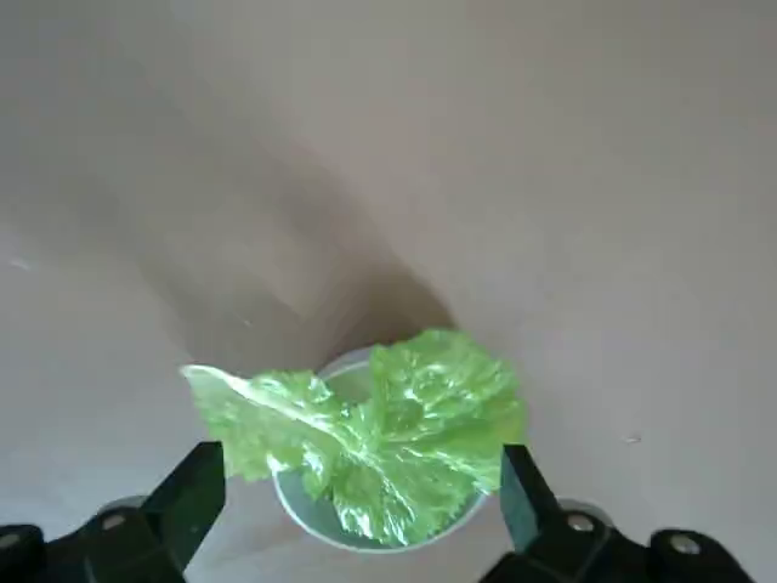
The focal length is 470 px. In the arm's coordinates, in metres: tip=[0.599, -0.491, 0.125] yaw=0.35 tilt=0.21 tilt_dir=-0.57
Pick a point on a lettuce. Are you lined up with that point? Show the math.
Lettuce: at (376, 425)
Where the gripper would land: (352, 323)
Gap right in the image ≈ 0.007 m
Gap up in the image ≈ -0.024 m
Image right, in the arm's axes = (cos(yaw), sin(yaw)) = (cos(0.35), sin(0.35)) = (0.939, 0.343)
Image up, in the arm's axes = (-sin(yaw), cos(yaw)) = (-0.343, 0.939)
Move = gap right × image right + gap up × image up = 0.007 × (0.939, 0.343) + (-0.024) × (-0.343, 0.939) = (0.015, -0.020) m
New position = tip + move = (0.599, -0.491) + (0.015, -0.020) = (0.614, -0.511) m
Length of the move = √(0.015² + (-0.020)²) = 0.025 m
Lined up (within 0.02 m)? 0.025 ≥ 0.02, so no
